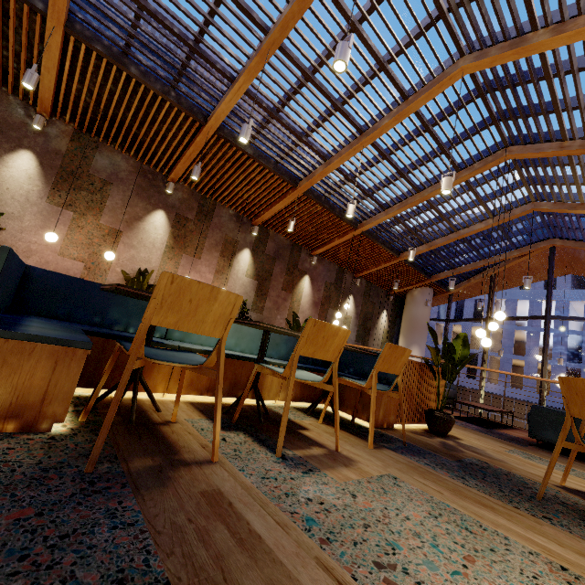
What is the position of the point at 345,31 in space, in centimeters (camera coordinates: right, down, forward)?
(86, -428, 480)

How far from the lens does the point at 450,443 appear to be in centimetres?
316

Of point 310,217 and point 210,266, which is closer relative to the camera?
point 210,266

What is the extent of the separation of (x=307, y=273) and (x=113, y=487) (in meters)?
10.0

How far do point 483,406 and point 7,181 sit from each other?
34.0ft

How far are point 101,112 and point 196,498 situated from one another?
791 centimetres

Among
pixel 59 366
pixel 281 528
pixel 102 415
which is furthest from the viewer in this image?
pixel 102 415

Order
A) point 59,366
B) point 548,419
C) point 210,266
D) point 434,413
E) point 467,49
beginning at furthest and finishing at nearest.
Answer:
point 210,266
point 467,49
point 548,419
point 434,413
point 59,366

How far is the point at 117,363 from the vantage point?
2.20 metres

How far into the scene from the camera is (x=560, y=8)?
389 cm

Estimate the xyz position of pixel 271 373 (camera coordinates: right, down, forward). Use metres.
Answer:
(-0.16, 0.61, 2.20)

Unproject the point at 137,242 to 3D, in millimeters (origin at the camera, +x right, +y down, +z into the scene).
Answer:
(-3840, -1235, 7250)

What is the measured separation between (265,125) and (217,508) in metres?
6.95

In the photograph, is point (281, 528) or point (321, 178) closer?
point (281, 528)

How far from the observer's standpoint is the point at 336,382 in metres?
2.17

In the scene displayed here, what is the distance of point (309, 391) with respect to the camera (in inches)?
136

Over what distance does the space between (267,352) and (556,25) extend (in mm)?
5995

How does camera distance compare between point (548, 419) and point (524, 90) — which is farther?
point (524, 90)

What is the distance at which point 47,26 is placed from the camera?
15.3 feet

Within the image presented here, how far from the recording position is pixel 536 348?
93.2ft

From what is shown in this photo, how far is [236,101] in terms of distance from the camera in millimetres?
5715

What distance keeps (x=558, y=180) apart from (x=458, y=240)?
11.9 ft

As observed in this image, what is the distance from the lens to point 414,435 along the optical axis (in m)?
3.17
